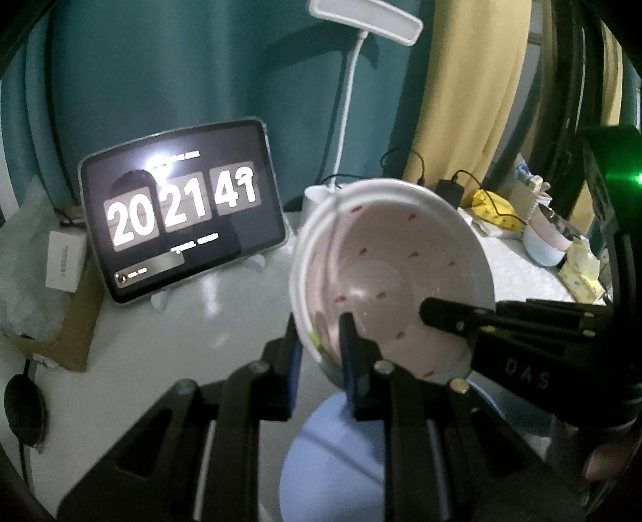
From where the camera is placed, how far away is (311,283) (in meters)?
0.128

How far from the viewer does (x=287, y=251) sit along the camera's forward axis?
34.2cm

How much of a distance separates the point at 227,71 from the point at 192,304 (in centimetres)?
30.5

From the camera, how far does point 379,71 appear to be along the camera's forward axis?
11.06 inches

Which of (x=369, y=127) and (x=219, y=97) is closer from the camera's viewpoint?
(x=219, y=97)

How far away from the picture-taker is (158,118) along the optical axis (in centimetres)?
23.5

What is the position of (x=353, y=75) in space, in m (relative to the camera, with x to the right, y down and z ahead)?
(0.042, -0.228, 0.242)

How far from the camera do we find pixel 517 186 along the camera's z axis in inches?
18.02

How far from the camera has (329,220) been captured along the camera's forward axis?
0.438 ft

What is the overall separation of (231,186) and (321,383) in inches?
9.53

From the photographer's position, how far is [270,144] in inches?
12.53

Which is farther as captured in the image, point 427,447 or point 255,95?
point 255,95

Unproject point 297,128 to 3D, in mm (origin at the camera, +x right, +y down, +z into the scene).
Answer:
(-30, -181, 307)

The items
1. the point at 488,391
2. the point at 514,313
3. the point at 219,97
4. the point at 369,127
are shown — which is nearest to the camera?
the point at 514,313

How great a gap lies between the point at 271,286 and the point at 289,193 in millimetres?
158

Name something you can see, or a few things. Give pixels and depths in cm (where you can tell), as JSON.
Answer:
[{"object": "cardboard box", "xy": [68, 321]}, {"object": "clock", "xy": [180, 209], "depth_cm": 24.7}, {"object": "blue plate", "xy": [332, 461], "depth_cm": 14.4}]

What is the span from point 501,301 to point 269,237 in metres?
0.273

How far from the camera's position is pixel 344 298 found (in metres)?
0.159
